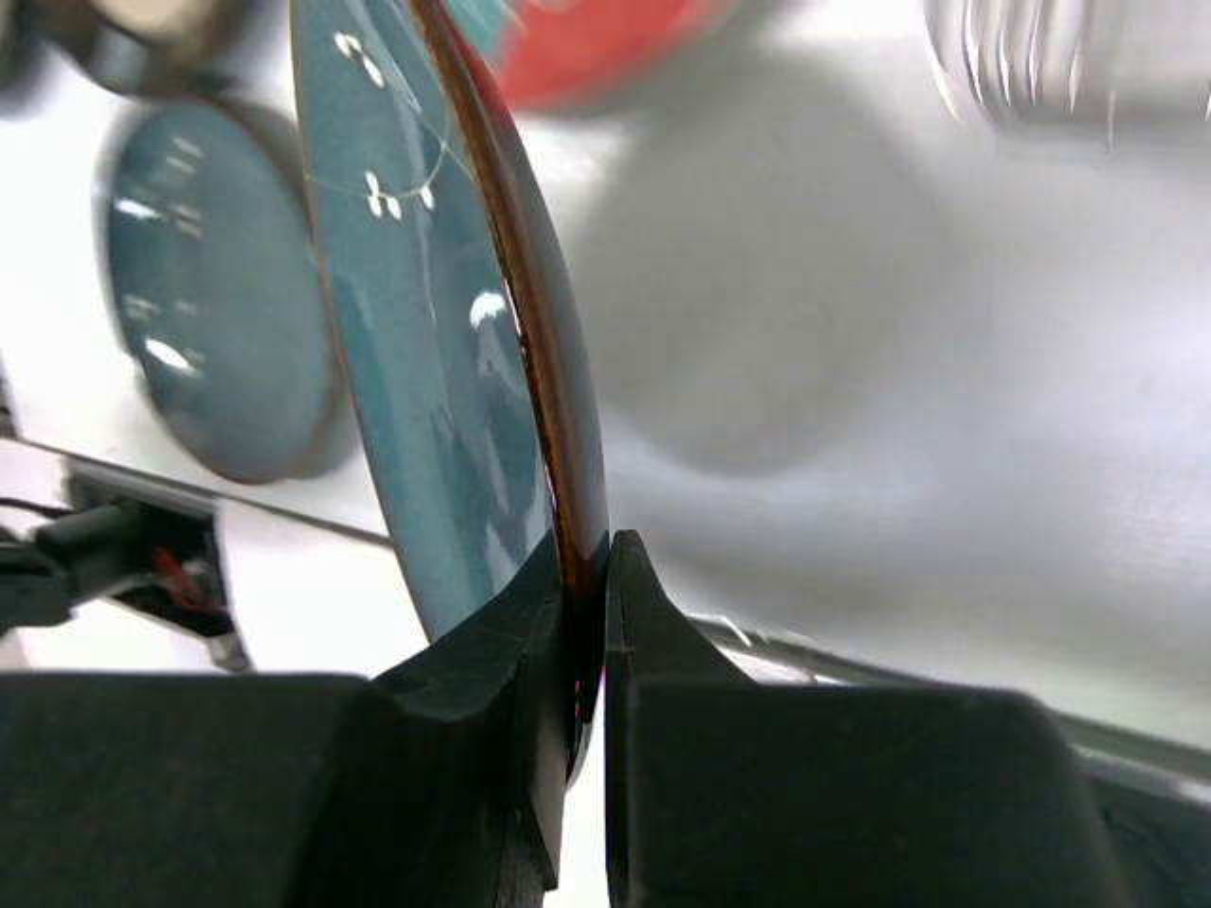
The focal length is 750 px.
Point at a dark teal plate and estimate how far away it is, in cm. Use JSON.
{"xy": [216, 294], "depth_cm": 43.8}
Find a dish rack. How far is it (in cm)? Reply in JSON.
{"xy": [1104, 70], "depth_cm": 20.7}
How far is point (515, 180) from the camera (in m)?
0.114
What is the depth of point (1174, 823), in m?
0.246
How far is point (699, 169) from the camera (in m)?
0.273
